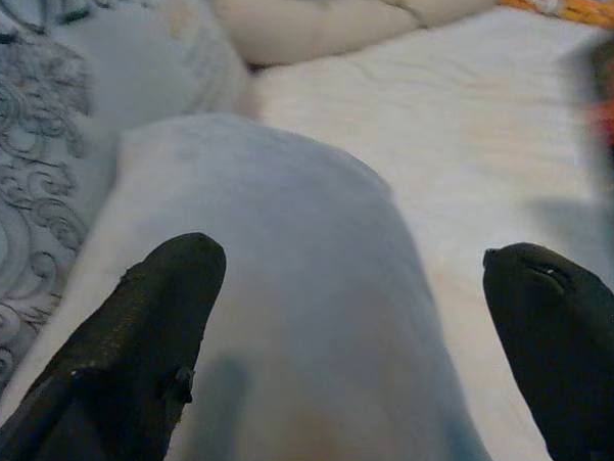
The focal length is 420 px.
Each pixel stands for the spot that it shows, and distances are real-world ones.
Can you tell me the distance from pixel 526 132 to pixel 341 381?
528mm

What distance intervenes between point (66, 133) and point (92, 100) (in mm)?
51

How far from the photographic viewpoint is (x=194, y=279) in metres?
0.089

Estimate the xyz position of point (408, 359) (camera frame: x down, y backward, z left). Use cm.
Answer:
(5.8, -18.8, -4.6)

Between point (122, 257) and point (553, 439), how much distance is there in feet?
0.594

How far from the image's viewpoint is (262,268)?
0.186 m

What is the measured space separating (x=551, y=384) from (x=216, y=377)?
4.13 inches

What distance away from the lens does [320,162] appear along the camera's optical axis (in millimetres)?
298

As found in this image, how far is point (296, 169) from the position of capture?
0.897ft

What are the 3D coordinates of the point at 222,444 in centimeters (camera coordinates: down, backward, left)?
(6.6, -13.0, 2.6)

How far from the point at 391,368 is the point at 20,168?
0.777 feet

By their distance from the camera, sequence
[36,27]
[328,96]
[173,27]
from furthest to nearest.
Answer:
[328,96]
[173,27]
[36,27]

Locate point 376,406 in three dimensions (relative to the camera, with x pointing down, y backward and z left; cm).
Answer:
(6.7, -15.8, -2.6)

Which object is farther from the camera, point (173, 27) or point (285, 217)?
point (173, 27)

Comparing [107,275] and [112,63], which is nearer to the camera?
[107,275]

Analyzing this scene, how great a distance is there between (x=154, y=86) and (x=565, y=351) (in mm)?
450

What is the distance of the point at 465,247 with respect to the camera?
40.4 centimetres

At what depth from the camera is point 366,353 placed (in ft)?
0.567

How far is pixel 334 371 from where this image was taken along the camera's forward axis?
158mm

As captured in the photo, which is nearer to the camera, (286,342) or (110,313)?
(110,313)

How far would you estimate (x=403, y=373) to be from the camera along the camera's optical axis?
0.178 meters

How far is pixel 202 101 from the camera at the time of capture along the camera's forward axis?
1.768 feet

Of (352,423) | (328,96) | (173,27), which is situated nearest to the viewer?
(352,423)
